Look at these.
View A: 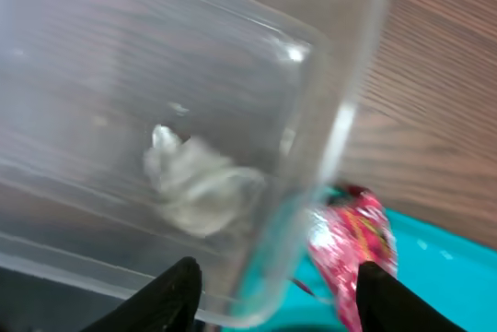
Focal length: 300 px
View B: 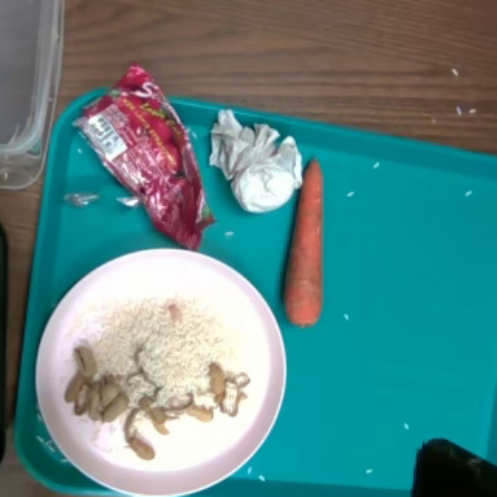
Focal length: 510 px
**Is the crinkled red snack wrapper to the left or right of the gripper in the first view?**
Right

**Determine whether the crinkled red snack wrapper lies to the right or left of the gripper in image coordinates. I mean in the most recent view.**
Left

